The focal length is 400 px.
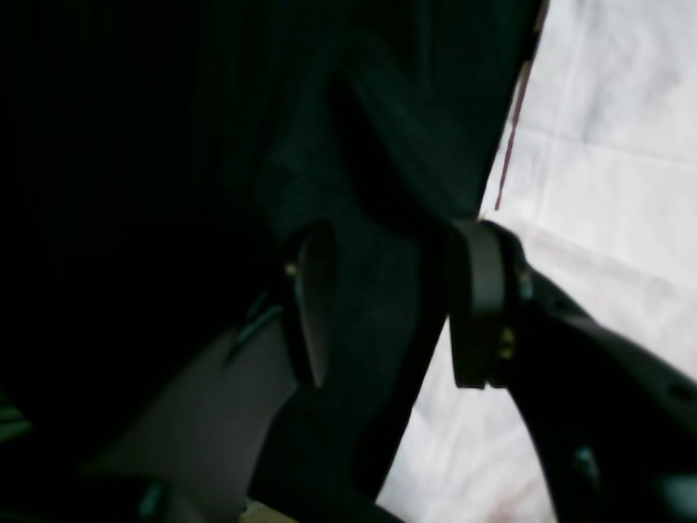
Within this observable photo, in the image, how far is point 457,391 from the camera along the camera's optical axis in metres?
0.214

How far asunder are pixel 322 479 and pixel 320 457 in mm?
12

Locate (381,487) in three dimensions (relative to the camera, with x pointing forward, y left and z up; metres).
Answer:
(0.218, -0.019, -0.126)

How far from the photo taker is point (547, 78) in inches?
9.20

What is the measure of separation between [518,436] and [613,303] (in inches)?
3.50

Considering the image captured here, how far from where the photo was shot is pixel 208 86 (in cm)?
25.2

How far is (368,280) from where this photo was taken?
240mm

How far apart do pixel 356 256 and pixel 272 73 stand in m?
0.122

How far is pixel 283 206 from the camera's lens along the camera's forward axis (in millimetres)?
251

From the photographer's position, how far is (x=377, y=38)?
24.4 centimetres

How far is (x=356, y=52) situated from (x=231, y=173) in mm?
106

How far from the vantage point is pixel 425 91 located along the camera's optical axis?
0.798 feet

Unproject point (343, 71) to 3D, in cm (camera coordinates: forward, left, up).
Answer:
(24.3, 0.3, 11.6)

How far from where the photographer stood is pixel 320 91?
247mm

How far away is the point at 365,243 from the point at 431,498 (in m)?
0.148

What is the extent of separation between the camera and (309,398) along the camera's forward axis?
24.1cm

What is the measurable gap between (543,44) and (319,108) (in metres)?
0.149

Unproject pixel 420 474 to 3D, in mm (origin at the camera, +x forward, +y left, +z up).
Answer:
(212, -40, -117)
